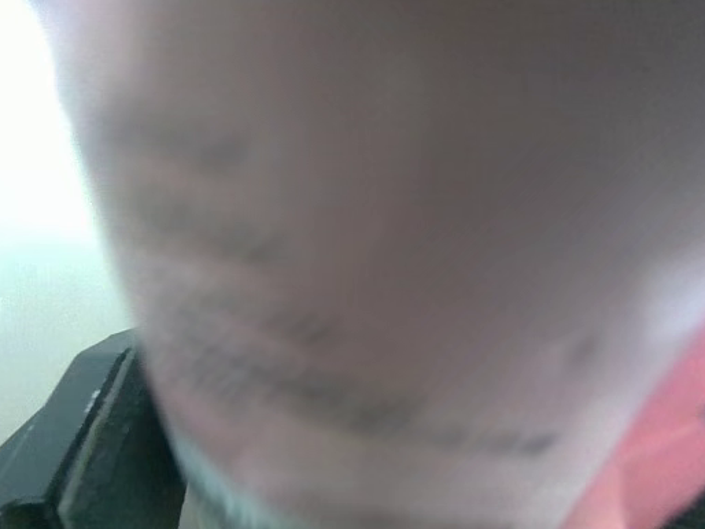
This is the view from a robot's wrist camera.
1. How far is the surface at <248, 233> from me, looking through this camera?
69 millimetres
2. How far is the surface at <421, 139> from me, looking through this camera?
69 millimetres
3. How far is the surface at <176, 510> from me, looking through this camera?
69 millimetres
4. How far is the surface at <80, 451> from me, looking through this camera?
56 millimetres
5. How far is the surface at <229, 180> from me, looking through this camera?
72 millimetres
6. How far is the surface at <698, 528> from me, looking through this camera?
64 millimetres
